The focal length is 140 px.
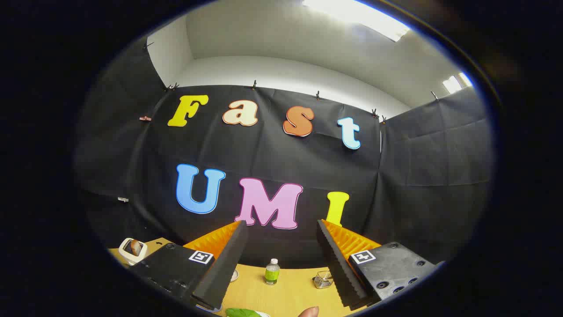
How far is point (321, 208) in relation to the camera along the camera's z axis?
77.5cm

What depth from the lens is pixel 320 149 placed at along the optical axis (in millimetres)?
882

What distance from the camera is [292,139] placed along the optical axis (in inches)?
34.78

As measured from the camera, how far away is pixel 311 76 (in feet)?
4.498

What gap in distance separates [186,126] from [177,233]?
834 mm

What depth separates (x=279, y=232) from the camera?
708 millimetres

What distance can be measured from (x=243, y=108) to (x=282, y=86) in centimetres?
61.8

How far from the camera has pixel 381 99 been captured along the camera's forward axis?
1.486 meters

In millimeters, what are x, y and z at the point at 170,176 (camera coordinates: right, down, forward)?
(-728, 87, 696)

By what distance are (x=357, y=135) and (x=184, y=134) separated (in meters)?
1.221

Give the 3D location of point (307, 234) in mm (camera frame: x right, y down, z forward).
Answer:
(125, 458, 725)

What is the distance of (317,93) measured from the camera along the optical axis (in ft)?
3.813

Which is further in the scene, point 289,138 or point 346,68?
point 346,68

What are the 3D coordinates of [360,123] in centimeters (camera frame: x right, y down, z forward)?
(58.3, -36.6, 98.4)

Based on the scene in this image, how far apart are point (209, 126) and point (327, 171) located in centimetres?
82.2

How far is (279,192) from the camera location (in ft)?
2.515

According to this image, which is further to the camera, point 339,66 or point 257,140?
point 339,66

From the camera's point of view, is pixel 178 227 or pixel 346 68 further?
pixel 346 68

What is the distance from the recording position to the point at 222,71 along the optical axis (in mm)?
1240

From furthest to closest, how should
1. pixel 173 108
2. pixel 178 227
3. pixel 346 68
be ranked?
pixel 346 68, pixel 173 108, pixel 178 227

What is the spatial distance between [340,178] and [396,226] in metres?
0.540

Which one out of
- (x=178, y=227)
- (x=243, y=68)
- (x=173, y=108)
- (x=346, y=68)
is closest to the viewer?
(x=178, y=227)

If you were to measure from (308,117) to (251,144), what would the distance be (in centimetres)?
45.5
